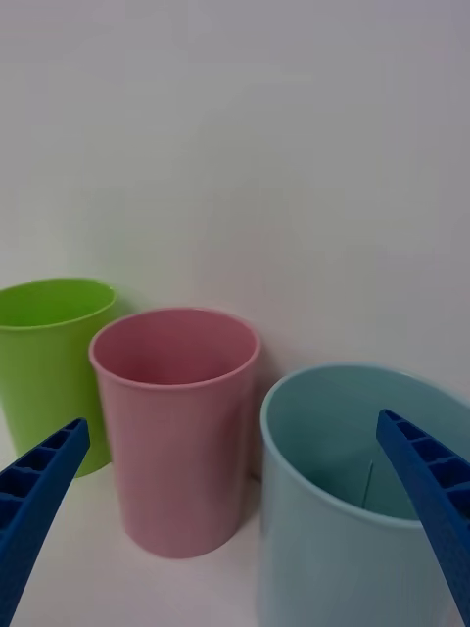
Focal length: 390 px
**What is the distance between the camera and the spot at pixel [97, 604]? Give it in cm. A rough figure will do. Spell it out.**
Thirty-six centimetres

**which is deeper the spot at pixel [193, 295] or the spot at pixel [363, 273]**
The spot at pixel [193, 295]

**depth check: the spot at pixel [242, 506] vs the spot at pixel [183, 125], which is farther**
The spot at pixel [242, 506]

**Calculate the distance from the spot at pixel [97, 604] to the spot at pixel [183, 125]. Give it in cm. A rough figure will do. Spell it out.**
Forty-eight centimetres

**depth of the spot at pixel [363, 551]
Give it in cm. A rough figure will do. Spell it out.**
Twenty-two centimetres

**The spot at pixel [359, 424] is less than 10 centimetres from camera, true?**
No

